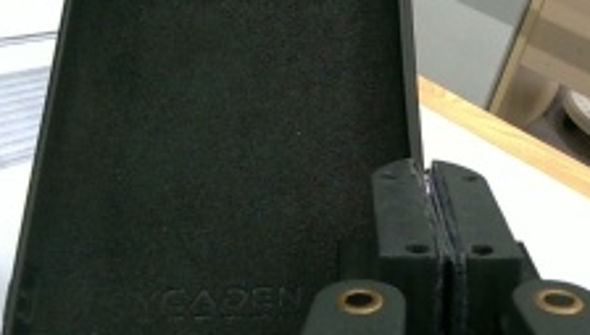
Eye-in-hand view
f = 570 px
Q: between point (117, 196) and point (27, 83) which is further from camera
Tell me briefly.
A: For point (117, 196) versus point (27, 83), the deeper object is point (27, 83).
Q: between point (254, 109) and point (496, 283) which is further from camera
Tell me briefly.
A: For point (254, 109) versus point (496, 283), the deeper object is point (254, 109).
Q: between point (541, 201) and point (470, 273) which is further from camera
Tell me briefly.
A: For point (541, 201) versus point (470, 273), the deeper object is point (541, 201).
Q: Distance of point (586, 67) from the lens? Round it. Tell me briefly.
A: Point (586, 67) lies at roughly 1.34 meters from the camera.
